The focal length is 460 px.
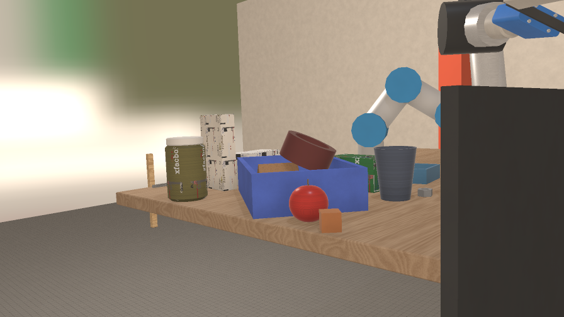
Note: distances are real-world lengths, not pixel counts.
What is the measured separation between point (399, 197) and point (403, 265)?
31.0cm

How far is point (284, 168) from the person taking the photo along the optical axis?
2.952ft

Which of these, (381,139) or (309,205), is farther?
(381,139)

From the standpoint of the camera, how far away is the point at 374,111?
1334mm

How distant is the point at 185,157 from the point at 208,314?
164.6 cm

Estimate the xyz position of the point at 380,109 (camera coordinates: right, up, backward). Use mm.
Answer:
(282, 141, -1323)

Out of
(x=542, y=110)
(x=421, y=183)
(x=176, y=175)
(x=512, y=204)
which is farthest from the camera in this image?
(x=421, y=183)

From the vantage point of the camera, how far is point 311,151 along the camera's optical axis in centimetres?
87.8

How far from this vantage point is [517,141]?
2.073ft

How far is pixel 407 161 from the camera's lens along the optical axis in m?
0.853

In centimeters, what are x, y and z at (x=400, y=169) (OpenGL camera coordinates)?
(21.8, -2.0, -85.3)

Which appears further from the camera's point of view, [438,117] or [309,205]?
[438,117]

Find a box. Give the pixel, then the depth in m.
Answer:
[219, 151], 1.043 m

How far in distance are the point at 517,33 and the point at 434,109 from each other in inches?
24.54

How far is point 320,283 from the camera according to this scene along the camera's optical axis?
2.723 metres

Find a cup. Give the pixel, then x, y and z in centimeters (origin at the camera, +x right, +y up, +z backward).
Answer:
[395,172], at (21.0, -2.5, -85.5)

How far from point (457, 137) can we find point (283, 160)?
0.595 meters

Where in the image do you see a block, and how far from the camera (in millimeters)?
(330,221), 662 millimeters

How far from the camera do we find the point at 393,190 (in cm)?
86.4

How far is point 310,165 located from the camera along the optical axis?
0.884 metres
